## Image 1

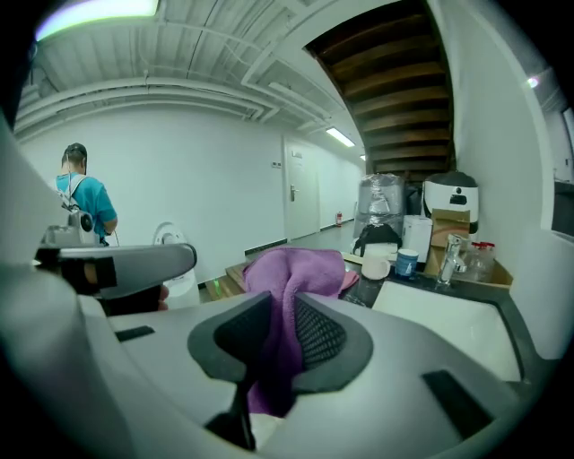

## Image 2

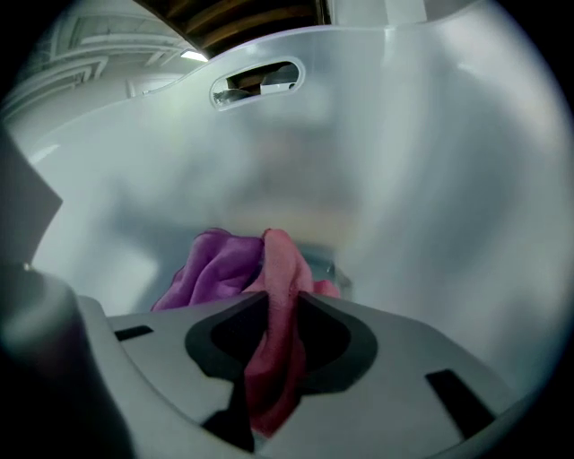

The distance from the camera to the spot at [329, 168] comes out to 0.19 m.
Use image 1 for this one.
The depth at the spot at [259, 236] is 2.26 m.
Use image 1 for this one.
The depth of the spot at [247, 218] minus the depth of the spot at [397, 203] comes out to 0.92 m.
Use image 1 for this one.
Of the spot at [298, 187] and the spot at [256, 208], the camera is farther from the spot at [298, 187].
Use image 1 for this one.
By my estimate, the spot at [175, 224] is 1.39 m from the camera.
